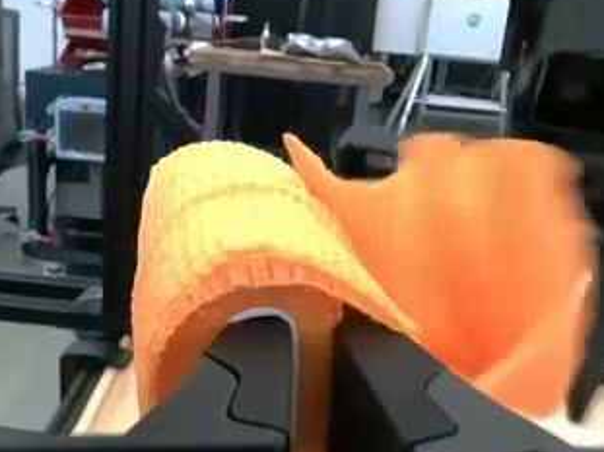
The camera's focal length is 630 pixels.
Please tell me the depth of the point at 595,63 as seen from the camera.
It's roughly 0.220 metres from the lens.
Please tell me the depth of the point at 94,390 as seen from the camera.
It's roughly 0.504 metres from the lens.
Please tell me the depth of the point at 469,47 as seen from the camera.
It's roughly 4.345 metres from the lens.
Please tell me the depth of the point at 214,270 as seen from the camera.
It's roughly 0.088 metres from the lens.
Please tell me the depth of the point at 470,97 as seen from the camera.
It's roughly 4.548 metres from the lens.
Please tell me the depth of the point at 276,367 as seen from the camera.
It's roughly 0.073 metres from the lens.
